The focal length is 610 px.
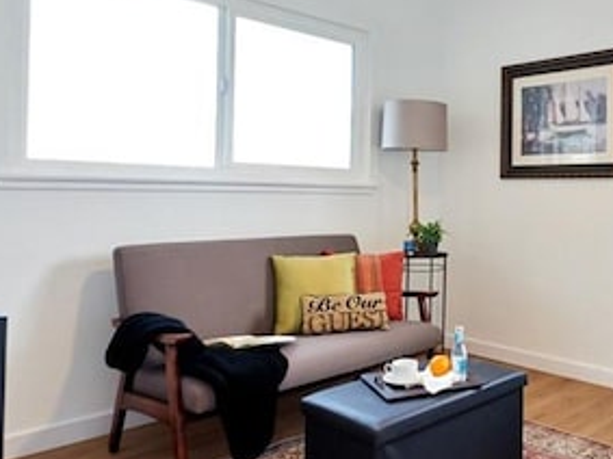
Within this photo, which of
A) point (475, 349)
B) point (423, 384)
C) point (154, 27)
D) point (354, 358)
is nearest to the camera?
point (423, 384)

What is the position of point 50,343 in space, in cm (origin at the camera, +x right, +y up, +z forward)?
(-105, -48, 306)

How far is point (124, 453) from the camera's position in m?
2.93

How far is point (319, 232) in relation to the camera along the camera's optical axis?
12.7 ft

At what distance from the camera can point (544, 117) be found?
365 cm

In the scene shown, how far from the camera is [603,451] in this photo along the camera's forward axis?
2518 mm

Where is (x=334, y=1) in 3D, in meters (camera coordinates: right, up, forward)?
(0.19, 1.43, 3.83)

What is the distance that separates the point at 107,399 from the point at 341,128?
6.46 ft

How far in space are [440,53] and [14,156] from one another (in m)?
2.77

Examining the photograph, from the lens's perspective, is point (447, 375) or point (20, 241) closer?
point (447, 375)

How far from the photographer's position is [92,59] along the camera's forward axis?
10.3 feet

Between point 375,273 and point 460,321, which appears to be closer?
point 375,273

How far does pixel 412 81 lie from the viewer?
4.24m

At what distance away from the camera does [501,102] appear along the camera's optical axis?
3.92 metres

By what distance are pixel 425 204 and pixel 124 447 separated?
2.38 metres

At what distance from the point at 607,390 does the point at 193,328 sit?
2.26 meters

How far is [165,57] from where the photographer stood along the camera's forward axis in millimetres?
3330

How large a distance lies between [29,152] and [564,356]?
302 centimetres

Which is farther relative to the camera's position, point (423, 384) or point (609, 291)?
point (609, 291)

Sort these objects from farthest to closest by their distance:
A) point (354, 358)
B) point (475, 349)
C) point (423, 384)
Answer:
point (475, 349)
point (354, 358)
point (423, 384)

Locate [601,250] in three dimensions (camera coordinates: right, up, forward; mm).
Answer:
(1731, -130, 3348)

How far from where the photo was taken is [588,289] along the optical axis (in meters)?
3.43

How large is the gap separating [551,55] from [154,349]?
2.77 m
